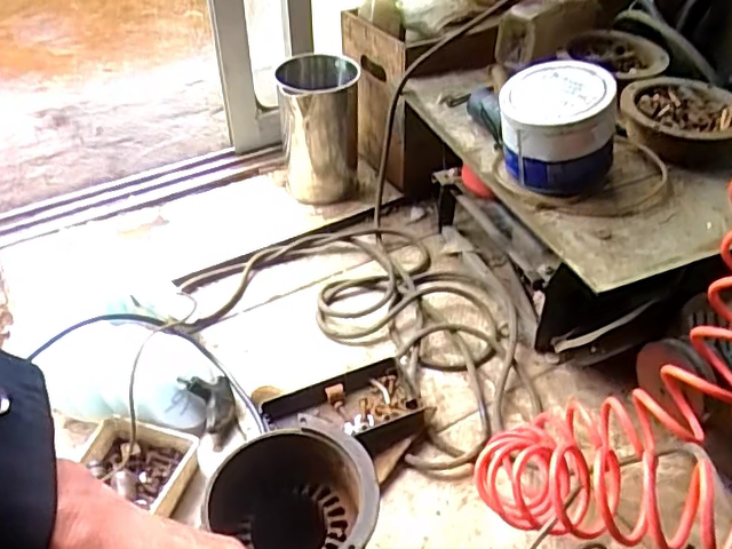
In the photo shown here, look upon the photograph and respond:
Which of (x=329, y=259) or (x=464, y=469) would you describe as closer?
(x=464, y=469)

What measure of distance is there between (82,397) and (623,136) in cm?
72.7

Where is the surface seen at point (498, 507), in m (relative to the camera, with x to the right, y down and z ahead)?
(0.125, 0.220, 0.625)

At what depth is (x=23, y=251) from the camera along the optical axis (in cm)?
104.7

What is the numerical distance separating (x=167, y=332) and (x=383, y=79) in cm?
53.4

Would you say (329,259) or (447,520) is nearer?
(447,520)

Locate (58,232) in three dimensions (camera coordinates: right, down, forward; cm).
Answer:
(-48.3, -6.6, 104.1)

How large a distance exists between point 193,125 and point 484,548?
89.4cm

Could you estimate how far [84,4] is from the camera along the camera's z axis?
5.158 feet

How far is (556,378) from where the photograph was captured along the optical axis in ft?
2.788

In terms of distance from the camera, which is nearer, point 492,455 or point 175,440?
point 492,455

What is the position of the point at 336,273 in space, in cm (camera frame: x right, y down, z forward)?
(-4.3, -0.1, 98.6)

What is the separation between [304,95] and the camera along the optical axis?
958mm

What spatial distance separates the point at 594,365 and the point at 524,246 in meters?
0.172

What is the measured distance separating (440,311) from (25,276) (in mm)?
656

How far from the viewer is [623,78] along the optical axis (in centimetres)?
89.4

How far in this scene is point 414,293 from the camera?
93.3cm

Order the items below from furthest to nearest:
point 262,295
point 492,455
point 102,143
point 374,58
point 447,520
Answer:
point 102,143 → point 374,58 → point 262,295 → point 447,520 → point 492,455

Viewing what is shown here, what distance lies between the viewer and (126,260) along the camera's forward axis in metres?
1.061

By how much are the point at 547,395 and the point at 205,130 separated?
2.570 feet

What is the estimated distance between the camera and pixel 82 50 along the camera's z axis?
1.356 m

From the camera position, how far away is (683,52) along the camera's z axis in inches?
35.81

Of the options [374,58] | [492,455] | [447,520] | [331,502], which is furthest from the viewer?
[374,58]
